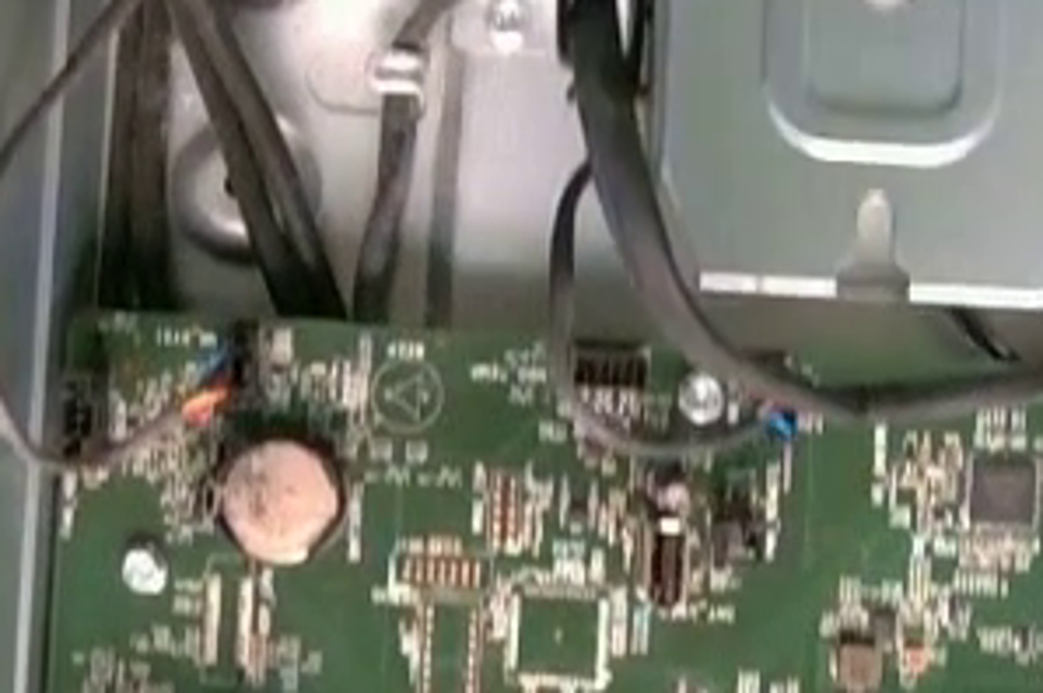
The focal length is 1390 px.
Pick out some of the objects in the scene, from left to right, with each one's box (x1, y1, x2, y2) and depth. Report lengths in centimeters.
1. metal screw: [119, 539, 172, 598], 24.2 cm
2. black cable: [546, 164, 766, 462], 23.8 cm
3. metal screw: [676, 371, 728, 427], 23.9 cm

